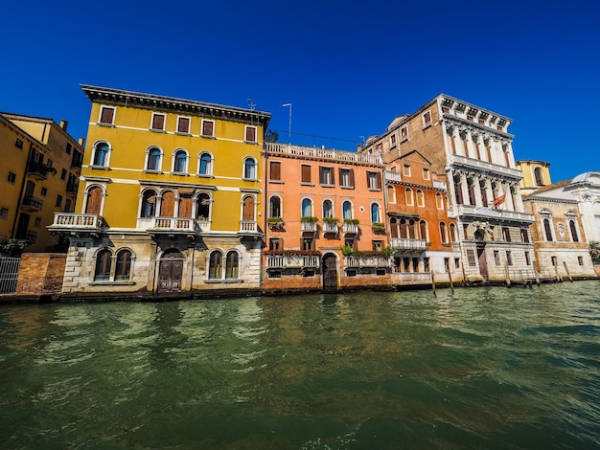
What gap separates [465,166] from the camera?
2727 cm

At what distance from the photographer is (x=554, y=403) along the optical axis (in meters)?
4.12

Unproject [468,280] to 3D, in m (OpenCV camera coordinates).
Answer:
(15.35, 5.03, 24.20)

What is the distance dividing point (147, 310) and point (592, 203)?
48.5 metres

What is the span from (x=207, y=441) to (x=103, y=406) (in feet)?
6.80

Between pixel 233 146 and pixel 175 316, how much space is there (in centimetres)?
1288

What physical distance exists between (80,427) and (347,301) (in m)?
13.3

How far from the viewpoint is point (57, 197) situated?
24.3m

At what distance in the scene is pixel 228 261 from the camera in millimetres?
17953

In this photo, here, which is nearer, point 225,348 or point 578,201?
point 225,348

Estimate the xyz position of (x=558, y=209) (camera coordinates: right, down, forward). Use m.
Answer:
(31.56, -1.93, 32.41)

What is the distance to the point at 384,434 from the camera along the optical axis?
11.0 ft

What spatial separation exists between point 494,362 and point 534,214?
114 ft

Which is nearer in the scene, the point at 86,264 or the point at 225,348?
the point at 225,348

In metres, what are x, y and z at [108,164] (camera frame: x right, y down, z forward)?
(-12.32, -3.92, 17.09)

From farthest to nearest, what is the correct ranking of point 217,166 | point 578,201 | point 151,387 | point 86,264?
1. point 578,201
2. point 217,166
3. point 86,264
4. point 151,387

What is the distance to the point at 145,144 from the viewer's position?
59.0ft

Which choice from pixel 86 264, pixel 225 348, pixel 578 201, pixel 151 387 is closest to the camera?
pixel 151 387

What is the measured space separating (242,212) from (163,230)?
5.21m

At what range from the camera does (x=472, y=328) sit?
8758 millimetres

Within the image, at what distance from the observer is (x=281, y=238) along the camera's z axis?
1938 centimetres

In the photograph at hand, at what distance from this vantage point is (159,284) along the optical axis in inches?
647

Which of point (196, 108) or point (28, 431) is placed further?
point (196, 108)
